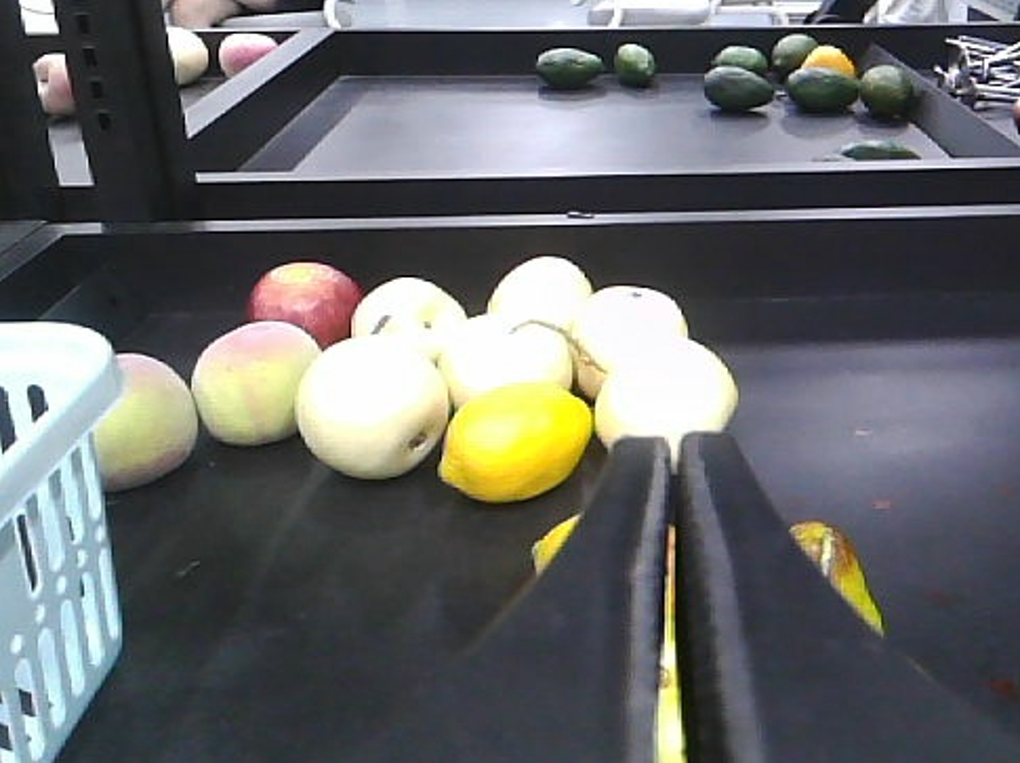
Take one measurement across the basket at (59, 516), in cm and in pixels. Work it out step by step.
Actual span: about 17.5 cm
Edge pixels: (59, 324), (59, 749)
Span in the image = 749 - 324 = 425 px
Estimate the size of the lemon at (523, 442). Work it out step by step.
Actual span: about 8.2 cm
Edge pixels: (444, 442), (587, 442)
Span in the image = 587 - 444 = 143 px
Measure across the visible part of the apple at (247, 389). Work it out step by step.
Actual span: about 7.9 cm
Edge pixels: (231, 444), (268, 321)
Span in the image = sqrt((268 - 231)^2 + (444 - 321)^2) = 128 px
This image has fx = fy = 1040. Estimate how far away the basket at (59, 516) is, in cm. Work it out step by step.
Depth = focal length * actual span / span in the image = 1040 * 17.5 / 425 = 42.8 cm
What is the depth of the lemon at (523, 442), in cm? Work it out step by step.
Depth = focal length * actual span / span in the image = 1040 * 8.2 / 143 = 59.6 cm
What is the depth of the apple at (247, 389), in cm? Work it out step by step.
Depth = focal length * actual span / span in the image = 1040 * 7.9 / 128 = 64.2 cm
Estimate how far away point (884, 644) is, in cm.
7.5
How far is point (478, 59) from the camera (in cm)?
158.8
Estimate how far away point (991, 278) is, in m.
0.86
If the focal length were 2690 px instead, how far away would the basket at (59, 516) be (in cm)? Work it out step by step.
Depth = focal length * actual span / span in the image = 2690 * 17.5 / 425 = 110.8 cm
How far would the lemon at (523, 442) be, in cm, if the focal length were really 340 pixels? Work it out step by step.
Depth = focal length * actual span / span in the image = 340 * 8.2 / 143 = 19.5 cm
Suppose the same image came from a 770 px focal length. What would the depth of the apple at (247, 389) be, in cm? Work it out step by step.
Depth = focal length * actual span / span in the image = 770 * 7.9 / 128 = 47.5 cm
